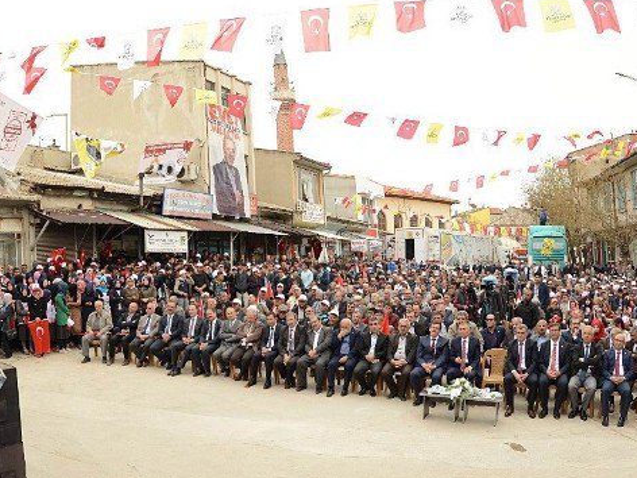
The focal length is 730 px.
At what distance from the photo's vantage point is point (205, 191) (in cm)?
3241

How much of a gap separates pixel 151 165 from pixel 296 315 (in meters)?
19.1

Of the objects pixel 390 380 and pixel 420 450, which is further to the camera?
pixel 390 380

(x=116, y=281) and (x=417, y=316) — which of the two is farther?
(x=116, y=281)

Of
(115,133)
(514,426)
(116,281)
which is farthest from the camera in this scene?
(115,133)

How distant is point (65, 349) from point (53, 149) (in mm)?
13436

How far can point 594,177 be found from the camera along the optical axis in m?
49.6

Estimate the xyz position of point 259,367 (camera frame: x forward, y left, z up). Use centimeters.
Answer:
(1352, 111, -241)

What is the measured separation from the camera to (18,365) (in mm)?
14342

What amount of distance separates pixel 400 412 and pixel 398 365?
110 centimetres

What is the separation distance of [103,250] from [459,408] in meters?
18.4

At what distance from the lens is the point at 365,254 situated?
52.0m

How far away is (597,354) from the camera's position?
11.1 metres

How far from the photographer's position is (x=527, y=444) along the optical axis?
29.9 ft

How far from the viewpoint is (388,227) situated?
235ft

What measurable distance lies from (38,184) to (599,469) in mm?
19629

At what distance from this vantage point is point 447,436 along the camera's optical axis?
30.9 feet

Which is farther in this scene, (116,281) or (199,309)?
(116,281)

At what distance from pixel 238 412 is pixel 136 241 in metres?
18.3

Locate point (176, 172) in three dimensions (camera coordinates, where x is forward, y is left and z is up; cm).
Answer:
(3058, 601, 278)

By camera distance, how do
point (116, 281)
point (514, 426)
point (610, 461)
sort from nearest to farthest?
point (610, 461) < point (514, 426) < point (116, 281)

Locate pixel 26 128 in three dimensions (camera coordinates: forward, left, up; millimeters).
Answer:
(14772, 6054, 2288)

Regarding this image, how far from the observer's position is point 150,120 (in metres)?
32.5
